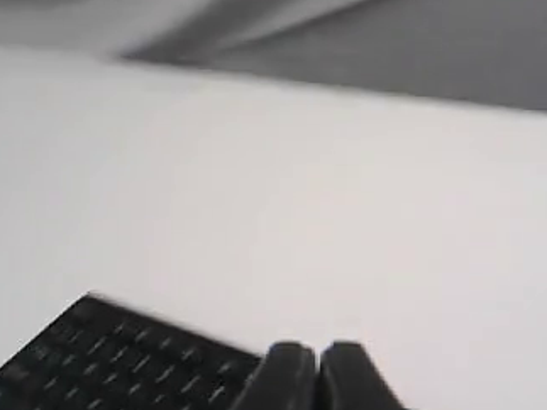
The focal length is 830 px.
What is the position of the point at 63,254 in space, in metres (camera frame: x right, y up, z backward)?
(-0.160, -0.038, -0.646)

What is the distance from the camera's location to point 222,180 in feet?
2.304

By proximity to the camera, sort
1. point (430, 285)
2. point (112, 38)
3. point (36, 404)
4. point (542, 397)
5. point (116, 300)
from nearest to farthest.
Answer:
point (542, 397)
point (36, 404)
point (430, 285)
point (116, 300)
point (112, 38)

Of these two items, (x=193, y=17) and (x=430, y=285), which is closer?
(x=430, y=285)

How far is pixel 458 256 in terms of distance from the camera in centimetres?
55.6

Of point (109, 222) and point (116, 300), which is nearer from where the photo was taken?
point (116, 300)

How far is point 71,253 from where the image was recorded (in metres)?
0.647

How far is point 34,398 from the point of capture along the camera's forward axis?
0.484 m

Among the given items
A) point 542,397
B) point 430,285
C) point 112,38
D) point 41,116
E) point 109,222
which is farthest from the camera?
point 112,38

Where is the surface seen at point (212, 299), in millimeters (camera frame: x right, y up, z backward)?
(-41, -64, -566)

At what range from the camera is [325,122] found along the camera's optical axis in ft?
2.487

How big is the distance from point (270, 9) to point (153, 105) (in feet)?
1.795

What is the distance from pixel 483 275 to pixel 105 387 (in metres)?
0.245

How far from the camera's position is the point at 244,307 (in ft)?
1.809

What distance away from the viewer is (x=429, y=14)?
4.038 feet

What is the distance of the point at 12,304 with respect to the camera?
1.973 ft

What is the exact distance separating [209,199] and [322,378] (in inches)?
22.89

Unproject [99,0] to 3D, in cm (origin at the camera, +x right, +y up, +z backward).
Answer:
(-29.9, 35.1, -145.6)

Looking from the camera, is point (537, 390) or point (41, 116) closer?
point (537, 390)

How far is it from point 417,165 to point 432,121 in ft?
0.243

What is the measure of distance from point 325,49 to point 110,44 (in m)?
0.399

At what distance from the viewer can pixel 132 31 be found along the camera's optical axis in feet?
4.806

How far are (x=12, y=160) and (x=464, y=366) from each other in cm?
50.4
